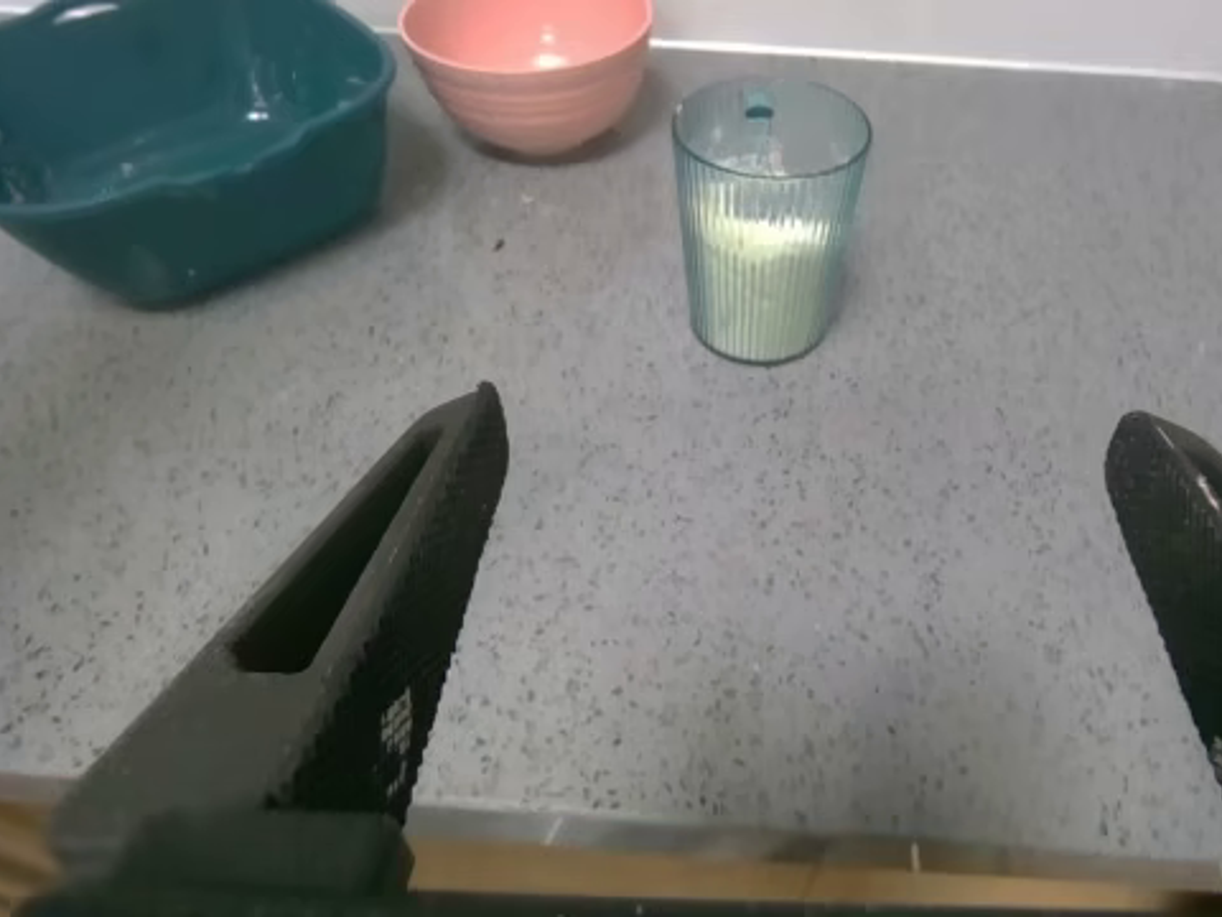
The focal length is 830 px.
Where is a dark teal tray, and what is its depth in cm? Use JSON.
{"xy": [156, 141], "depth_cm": 49.1}
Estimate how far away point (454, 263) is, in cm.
45.0
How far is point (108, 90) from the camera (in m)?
0.47
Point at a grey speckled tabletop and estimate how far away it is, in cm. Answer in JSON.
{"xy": [999, 510], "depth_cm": 35.5}
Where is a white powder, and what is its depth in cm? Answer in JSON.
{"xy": [762, 263], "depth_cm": 35.6}
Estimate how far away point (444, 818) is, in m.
0.27
